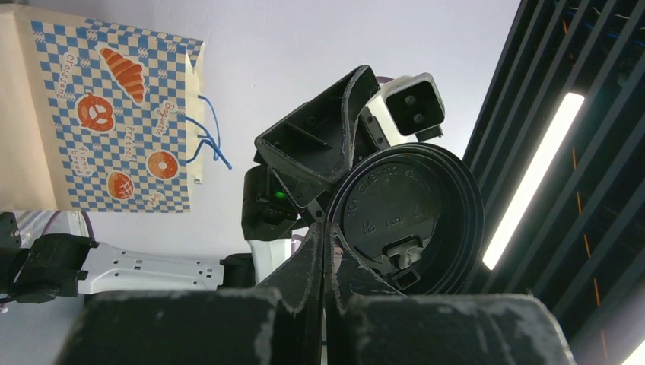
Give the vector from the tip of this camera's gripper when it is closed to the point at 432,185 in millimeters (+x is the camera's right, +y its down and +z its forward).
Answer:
(60, -17, 32)

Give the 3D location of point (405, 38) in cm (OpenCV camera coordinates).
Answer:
(16.9, -31.7, 71.5)

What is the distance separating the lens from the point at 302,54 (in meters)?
0.693

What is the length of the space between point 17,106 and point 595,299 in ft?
8.030

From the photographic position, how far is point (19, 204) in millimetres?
495

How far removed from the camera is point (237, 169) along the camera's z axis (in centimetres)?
78.3

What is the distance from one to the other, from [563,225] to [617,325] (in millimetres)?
571

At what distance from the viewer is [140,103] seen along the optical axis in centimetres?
45.5

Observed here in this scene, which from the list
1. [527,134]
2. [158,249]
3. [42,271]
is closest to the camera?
[42,271]

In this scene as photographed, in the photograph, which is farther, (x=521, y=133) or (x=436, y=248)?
(x=521, y=133)

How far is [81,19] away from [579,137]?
7.207 ft

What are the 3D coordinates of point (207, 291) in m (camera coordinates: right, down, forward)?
(-0.012, 0.011, 0.034)

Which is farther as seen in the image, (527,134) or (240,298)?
(527,134)

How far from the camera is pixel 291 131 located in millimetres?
220

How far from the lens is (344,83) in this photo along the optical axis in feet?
0.771

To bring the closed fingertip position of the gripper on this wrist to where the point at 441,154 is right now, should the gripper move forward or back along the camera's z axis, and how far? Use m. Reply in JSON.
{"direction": "forward", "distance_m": 0.022}

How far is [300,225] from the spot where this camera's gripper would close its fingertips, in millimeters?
224

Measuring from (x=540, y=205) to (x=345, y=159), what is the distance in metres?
2.201

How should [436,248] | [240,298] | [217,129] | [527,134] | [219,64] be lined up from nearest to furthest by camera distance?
[240,298], [436,248], [219,64], [217,129], [527,134]

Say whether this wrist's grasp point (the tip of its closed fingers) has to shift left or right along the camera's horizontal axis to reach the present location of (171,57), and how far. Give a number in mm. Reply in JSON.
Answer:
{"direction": "left", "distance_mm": 208}

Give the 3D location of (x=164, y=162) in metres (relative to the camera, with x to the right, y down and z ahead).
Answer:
(-0.249, -0.032, 0.500)

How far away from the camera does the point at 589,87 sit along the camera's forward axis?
6.025ft

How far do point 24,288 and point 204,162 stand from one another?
39.8 cm

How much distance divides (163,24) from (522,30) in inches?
87.29

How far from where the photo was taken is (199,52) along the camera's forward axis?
527 millimetres

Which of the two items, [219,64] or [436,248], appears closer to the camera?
[436,248]

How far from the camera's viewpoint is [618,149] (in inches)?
68.97
